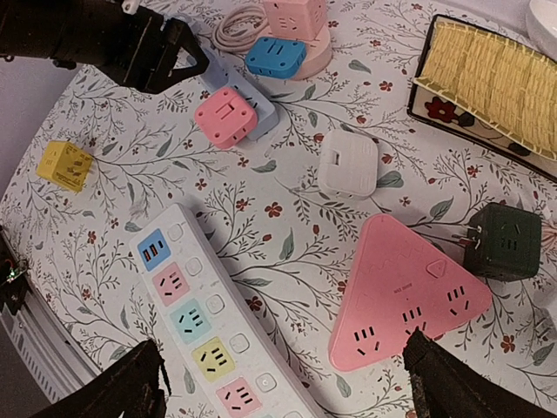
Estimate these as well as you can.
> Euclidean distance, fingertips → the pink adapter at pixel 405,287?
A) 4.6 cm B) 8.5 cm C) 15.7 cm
C
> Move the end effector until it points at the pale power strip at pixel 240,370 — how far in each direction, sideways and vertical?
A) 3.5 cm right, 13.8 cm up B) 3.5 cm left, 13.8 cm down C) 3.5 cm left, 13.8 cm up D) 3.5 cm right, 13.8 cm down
B
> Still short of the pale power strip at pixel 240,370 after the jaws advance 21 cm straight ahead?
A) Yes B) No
B
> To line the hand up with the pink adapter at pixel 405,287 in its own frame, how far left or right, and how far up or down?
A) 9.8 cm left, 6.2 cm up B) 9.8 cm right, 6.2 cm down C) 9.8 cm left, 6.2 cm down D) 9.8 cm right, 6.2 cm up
B
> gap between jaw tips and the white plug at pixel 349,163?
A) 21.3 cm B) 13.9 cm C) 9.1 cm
A
